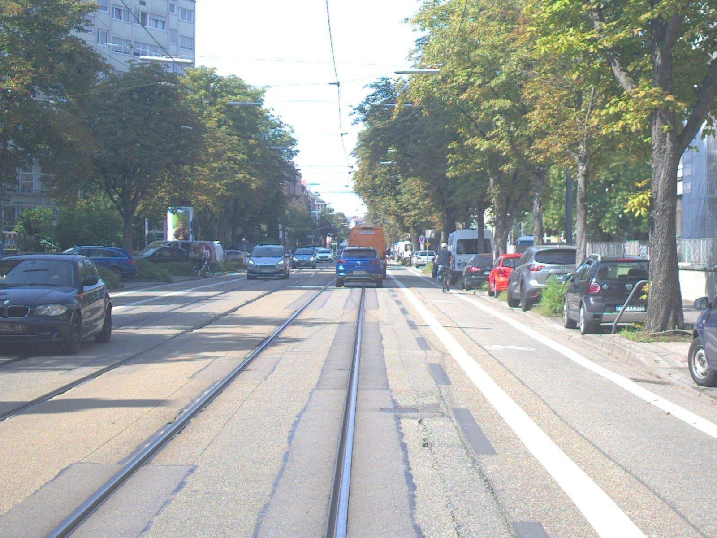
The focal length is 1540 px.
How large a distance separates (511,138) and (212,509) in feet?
127

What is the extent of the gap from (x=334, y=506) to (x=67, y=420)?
508cm

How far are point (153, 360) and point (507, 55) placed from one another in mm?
24673

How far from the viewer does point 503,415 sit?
14.6 meters

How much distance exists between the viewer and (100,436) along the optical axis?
41.4 ft

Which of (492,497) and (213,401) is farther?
(213,401)

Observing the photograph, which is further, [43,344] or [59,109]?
[59,109]

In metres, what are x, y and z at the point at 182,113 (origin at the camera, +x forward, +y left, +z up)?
(76.75, 8.80, 7.69)

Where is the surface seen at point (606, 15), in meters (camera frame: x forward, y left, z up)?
(26.06, -4.22, 4.27)

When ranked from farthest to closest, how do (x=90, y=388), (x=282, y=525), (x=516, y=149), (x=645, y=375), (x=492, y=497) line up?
1. (x=516, y=149)
2. (x=645, y=375)
3. (x=90, y=388)
4. (x=492, y=497)
5. (x=282, y=525)

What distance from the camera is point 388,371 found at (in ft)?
64.3

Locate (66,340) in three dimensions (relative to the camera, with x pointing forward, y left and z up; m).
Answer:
(21.56, 4.10, -0.99)

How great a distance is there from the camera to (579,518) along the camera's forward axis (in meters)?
8.81

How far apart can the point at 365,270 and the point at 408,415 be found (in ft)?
140

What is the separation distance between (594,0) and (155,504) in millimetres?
18741

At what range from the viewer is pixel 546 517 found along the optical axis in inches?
352

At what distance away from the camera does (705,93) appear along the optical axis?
80.9 feet

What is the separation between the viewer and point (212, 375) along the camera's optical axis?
18711 millimetres

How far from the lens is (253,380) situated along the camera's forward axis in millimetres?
18225

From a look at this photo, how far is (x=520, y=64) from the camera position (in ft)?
143

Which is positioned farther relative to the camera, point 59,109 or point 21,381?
point 59,109

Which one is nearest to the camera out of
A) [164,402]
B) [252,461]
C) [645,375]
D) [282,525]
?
[282,525]

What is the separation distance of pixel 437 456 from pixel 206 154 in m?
68.6
